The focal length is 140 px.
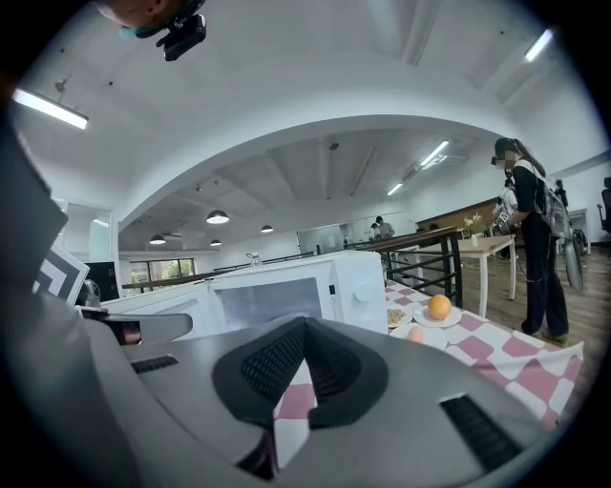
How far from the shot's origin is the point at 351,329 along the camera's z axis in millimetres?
82

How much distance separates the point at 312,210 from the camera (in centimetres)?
468.5

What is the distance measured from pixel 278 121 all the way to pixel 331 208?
370.7 cm

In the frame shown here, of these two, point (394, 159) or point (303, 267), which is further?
point (394, 159)

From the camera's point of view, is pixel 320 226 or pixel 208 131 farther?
pixel 320 226

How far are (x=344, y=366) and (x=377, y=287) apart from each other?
245mm

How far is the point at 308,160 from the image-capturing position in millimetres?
2981

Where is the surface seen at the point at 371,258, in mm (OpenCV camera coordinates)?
(135, 30, 274)

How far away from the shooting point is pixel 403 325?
335 millimetres

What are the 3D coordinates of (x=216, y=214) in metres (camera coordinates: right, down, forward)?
(-1.872, -0.612, 2.750)

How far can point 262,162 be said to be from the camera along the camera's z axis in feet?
8.936

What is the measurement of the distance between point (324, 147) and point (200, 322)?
327.6 cm

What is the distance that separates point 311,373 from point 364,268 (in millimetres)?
222

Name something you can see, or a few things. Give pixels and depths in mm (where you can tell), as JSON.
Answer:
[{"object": "microwave", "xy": [286, 290], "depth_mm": 571}, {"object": "person", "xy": [529, 237]}]

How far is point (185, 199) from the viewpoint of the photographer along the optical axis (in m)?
2.833

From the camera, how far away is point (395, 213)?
425.8cm

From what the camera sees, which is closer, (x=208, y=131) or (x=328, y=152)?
(x=208, y=131)

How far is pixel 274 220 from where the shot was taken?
475.2 centimetres
